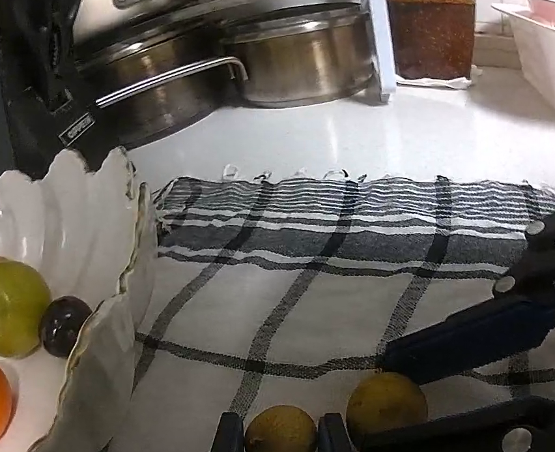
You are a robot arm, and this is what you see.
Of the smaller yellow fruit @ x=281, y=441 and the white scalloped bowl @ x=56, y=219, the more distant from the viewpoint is the white scalloped bowl.
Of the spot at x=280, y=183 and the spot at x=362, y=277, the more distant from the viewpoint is the spot at x=280, y=183.
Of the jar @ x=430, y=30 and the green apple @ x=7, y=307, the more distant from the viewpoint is the jar.
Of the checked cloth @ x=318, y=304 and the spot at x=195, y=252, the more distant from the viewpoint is the spot at x=195, y=252.
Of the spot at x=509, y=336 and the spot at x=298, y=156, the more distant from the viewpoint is the spot at x=298, y=156.
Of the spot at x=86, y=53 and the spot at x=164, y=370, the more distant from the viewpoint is the spot at x=86, y=53.
